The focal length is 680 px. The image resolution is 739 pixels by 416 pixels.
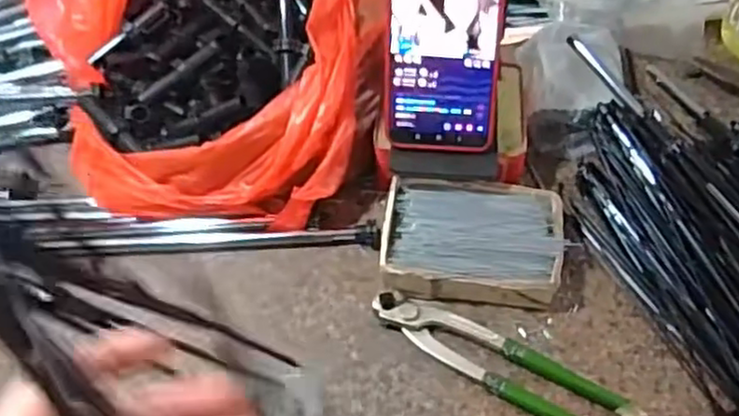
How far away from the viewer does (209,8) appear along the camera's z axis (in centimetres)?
58.2

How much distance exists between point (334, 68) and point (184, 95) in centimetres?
14.4

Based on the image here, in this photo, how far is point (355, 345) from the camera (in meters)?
0.486

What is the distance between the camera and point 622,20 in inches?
25.37

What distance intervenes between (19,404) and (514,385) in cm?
29.9

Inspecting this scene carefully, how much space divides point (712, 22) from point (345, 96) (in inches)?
15.82

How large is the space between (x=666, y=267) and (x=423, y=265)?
0.183 m

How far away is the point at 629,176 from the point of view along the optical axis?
20.06 inches

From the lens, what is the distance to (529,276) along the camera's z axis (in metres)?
0.466

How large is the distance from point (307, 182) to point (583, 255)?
0.216 metres

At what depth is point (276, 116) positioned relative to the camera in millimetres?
498

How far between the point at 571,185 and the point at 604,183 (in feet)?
0.090

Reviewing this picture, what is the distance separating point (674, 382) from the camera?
45.0 centimetres

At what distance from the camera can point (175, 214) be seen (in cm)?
51.6

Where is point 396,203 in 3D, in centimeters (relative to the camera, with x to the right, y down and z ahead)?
(2.2, -0.2, 51.3)

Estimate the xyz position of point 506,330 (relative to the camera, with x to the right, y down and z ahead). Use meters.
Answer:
(0.099, 0.089, 0.477)

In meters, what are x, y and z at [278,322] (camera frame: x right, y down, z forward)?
(-0.061, 0.081, 0.492)

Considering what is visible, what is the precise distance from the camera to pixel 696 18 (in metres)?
0.627
